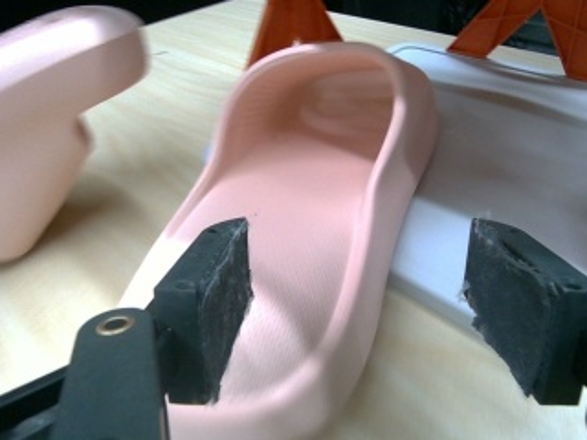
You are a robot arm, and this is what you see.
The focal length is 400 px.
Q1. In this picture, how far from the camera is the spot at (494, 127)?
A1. approximately 26.1 cm

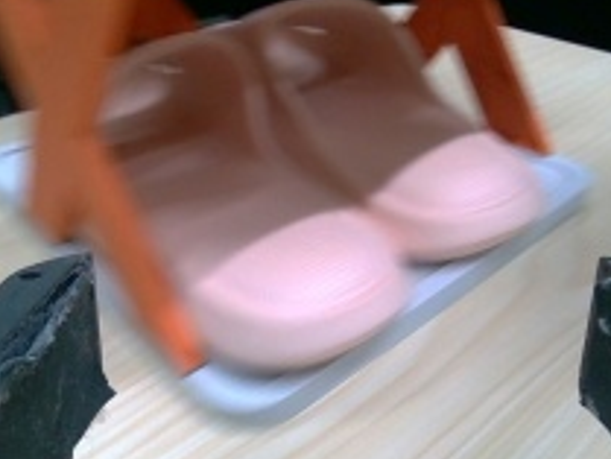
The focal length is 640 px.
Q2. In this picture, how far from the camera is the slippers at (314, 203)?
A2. approximately 26.2 cm

